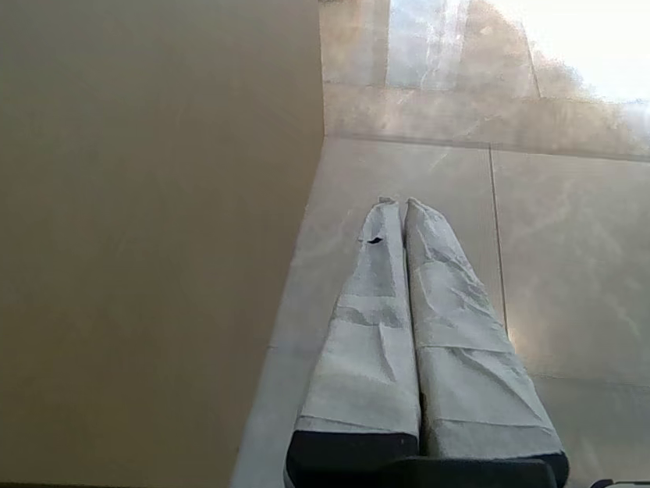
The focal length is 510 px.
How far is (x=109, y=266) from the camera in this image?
0.36 meters

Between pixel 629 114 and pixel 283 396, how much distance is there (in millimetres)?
1167

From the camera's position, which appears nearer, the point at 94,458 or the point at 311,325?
the point at 94,458

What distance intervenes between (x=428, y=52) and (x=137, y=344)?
1412 mm

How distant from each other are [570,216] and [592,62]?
73.2 cm

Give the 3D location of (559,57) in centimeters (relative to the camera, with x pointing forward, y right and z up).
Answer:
(152.5, 72.8, 57.9)

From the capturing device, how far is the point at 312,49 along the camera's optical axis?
1.04m

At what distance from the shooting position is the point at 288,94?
858mm

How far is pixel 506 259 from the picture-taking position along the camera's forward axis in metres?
0.97

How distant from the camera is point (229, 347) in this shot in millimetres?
647

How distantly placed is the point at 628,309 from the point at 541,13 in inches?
50.66

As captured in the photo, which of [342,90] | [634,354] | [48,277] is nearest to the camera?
[48,277]

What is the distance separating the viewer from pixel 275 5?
73.7cm

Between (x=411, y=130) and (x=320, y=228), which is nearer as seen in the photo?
(x=320, y=228)

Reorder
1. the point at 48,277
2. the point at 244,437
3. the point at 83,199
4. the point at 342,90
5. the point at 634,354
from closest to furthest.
1. the point at 48,277
2. the point at 83,199
3. the point at 244,437
4. the point at 634,354
5. the point at 342,90

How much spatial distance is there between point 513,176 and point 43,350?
3.456 ft

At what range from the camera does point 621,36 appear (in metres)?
1.61

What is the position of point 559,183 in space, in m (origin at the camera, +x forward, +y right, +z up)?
(1.120, 0.533, 0.136)

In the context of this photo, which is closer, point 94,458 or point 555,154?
point 94,458

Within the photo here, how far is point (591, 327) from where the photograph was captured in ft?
2.82

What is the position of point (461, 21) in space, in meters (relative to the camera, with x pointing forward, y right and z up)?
(1.707, 0.468, 0.763)

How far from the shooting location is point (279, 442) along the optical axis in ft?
2.47

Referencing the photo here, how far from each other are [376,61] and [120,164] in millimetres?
1302
